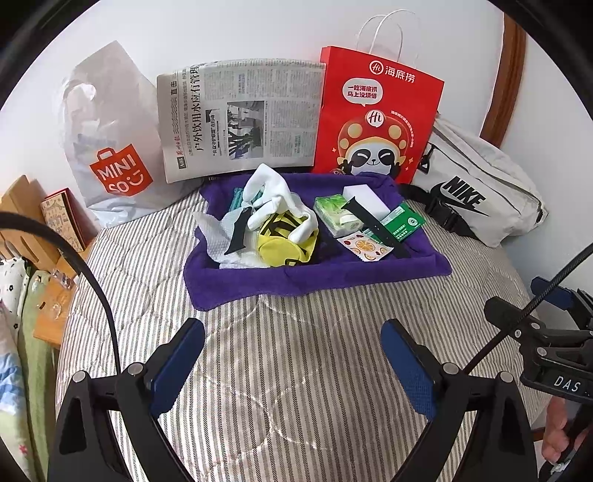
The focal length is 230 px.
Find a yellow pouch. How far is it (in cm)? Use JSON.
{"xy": [277, 250], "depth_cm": 26.9}
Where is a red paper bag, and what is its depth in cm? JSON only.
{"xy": [380, 104], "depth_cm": 31.5}
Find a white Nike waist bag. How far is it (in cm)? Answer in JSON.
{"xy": [476, 193], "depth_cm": 33.7}
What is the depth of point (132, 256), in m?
0.302
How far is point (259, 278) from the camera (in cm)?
25.8
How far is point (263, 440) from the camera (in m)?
0.171
